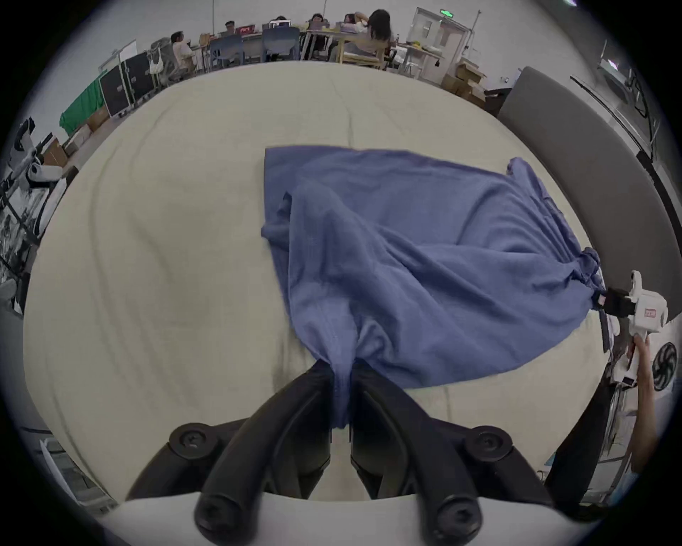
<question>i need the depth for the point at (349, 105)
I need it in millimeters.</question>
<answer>333</answer>
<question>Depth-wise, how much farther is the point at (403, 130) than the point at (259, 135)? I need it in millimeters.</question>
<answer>69</answer>
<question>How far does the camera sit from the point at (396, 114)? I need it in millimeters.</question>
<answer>347</answer>
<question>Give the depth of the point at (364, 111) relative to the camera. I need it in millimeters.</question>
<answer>327</answer>
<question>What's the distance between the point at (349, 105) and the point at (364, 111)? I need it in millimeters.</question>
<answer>40</answer>
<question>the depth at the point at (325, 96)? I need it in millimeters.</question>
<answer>344</answer>
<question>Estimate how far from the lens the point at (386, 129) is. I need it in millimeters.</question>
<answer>300</answer>
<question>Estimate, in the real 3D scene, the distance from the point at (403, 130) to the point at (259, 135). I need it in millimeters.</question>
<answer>261</answer>
